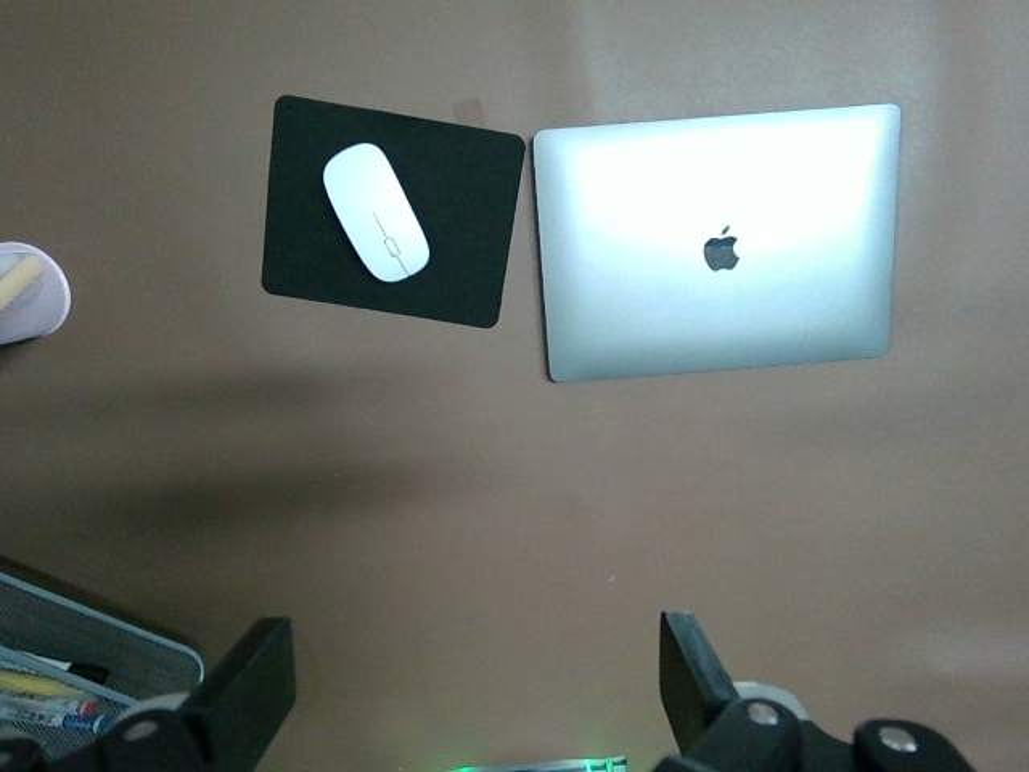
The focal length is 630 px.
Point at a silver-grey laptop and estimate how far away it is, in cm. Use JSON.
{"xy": [709, 242], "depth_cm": 52.7}
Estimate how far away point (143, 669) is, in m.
0.567
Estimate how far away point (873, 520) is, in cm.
59.3
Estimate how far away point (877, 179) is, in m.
0.519
